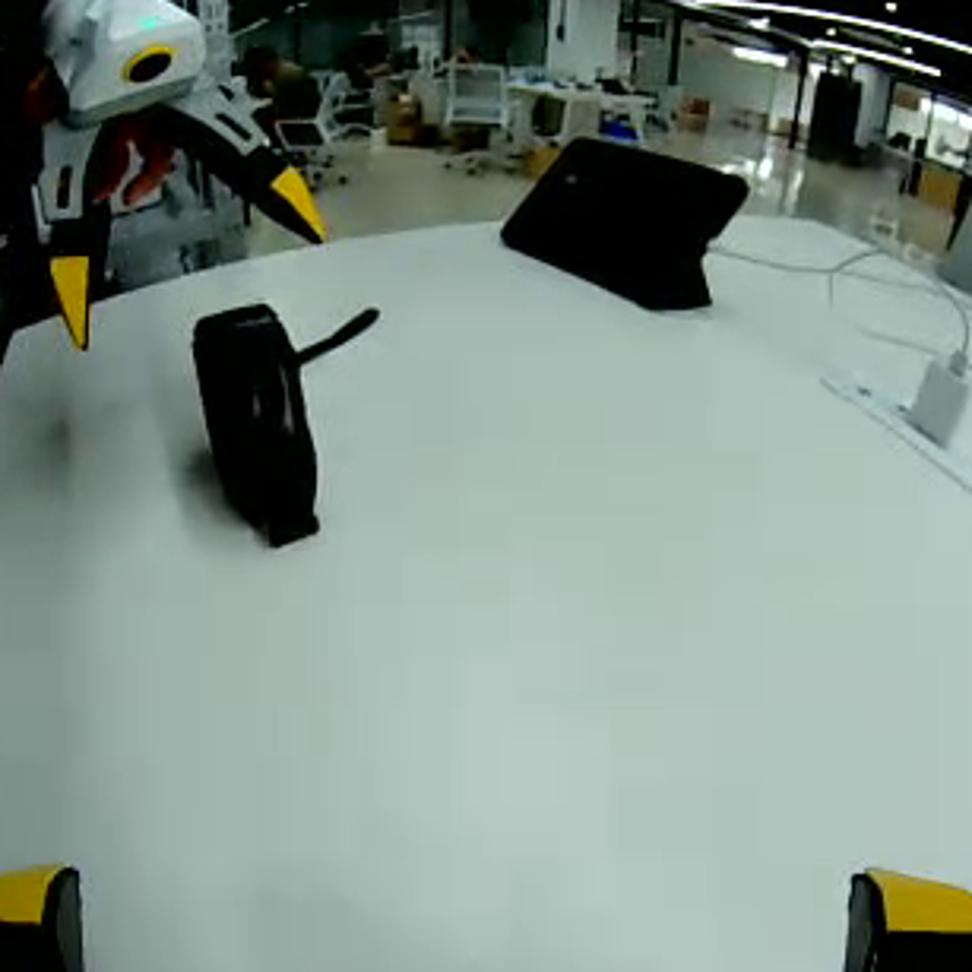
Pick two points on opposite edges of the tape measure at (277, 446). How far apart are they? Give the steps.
Physical size ≈ 9.8 cm
Opposite edges: (272, 542), (284, 327)
Size in pixels = √((284 - 272)² + (542 - 327)²) = 215 px
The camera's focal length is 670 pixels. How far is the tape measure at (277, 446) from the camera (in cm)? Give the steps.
Depth = focal length × physical size / size in pixels = 670 × 9.8 / 215 = 30.5 cm
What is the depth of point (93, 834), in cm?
18.9
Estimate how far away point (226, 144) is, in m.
0.301
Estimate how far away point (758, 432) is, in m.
0.369
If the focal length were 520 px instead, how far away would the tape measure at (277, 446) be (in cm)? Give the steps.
Depth = focal length × physical size / size in pixels = 520 × 9.8 / 215 = 23.7 cm
